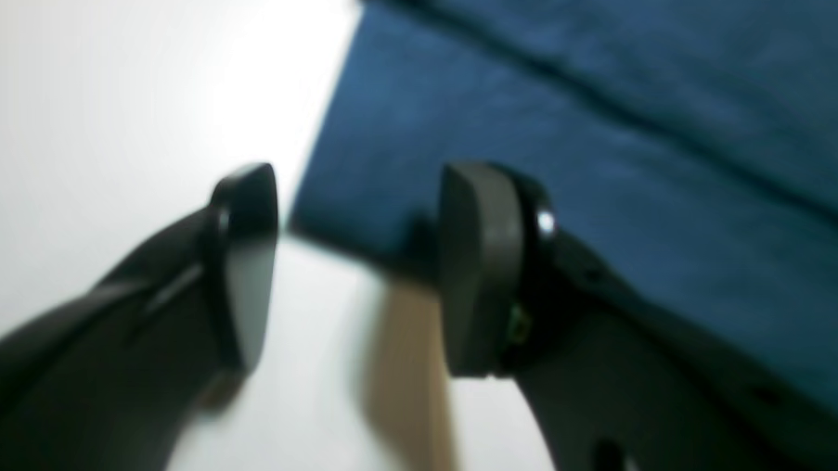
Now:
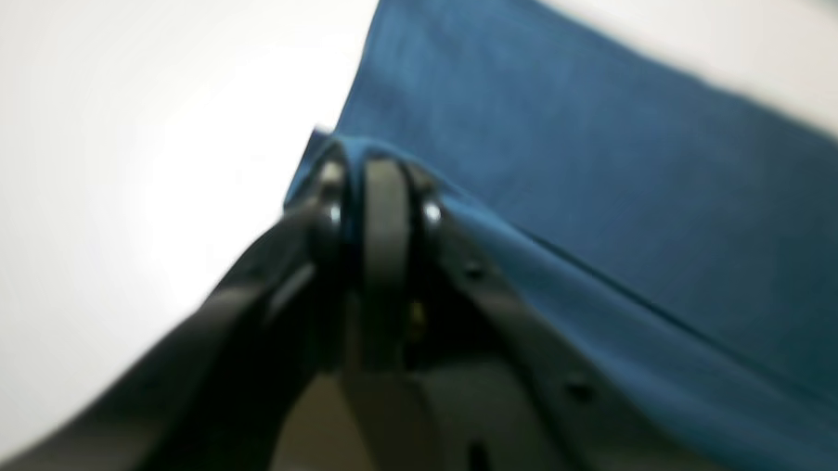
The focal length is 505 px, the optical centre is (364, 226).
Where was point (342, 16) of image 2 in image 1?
out of view
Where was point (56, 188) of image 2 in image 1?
out of view
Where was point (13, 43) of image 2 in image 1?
out of view
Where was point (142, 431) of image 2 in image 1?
on the gripper
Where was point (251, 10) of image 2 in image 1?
out of view
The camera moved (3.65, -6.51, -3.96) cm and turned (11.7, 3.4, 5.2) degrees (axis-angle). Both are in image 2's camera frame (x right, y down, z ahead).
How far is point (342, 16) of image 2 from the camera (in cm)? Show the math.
Match in image 1: out of view, so can't triangulate
Estimated depth ≈ 27.7 cm
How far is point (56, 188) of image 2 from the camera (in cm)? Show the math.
Match in image 1: out of view, so can't triangulate
Estimated depth ≈ 20.3 cm
